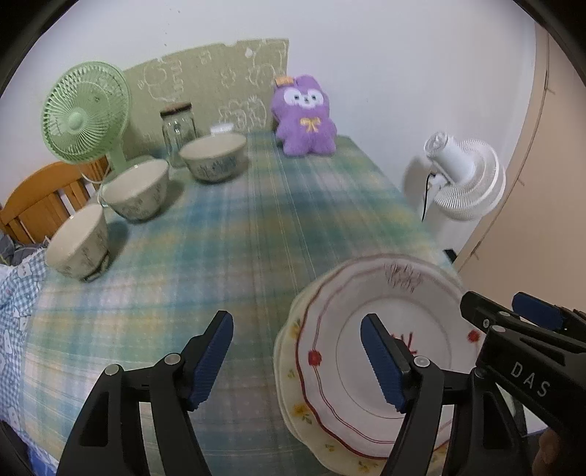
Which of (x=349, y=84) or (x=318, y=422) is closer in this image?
(x=318, y=422)

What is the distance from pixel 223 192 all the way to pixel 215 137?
13.0 centimetres

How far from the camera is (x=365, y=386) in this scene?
155mm

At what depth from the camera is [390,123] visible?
55.1 centimetres

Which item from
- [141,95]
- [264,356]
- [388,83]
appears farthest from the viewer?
[388,83]

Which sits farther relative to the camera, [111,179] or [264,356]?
[111,179]

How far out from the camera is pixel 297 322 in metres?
0.167

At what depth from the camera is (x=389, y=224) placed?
31.3cm

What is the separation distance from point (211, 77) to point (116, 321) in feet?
1.789

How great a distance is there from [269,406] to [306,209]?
261mm

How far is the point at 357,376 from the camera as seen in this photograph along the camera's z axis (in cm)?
15.9

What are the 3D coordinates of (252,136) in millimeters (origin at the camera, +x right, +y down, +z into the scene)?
(-110, -306, 517)

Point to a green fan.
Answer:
(86, 114)

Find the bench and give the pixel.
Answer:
(238, 238)

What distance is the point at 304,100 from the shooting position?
1.315 feet

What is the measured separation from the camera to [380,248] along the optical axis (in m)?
0.281

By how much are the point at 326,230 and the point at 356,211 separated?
6.9cm

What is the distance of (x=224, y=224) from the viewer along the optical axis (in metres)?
0.303

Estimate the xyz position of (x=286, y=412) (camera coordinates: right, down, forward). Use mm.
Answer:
(-6, 107, 127)
